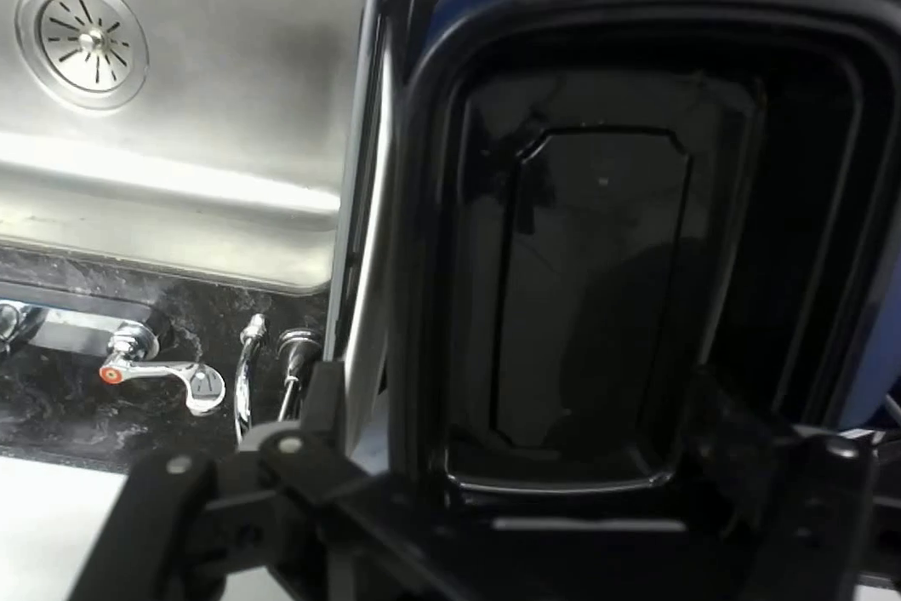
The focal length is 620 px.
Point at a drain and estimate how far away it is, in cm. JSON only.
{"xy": [80, 35], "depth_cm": 55.0}
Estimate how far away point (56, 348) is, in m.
0.537
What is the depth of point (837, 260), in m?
0.201
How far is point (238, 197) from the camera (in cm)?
59.4
